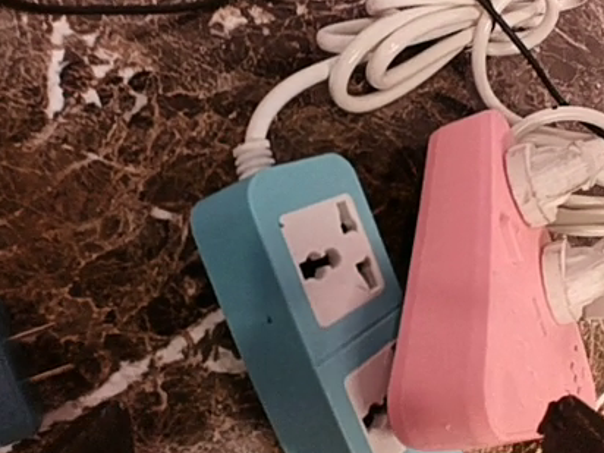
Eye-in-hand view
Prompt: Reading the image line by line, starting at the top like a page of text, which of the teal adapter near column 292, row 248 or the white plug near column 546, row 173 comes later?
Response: The teal adapter

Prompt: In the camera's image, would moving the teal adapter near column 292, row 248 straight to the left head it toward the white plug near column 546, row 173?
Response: No

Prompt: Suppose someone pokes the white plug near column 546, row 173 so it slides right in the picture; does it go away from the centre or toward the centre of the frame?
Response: Away from the centre

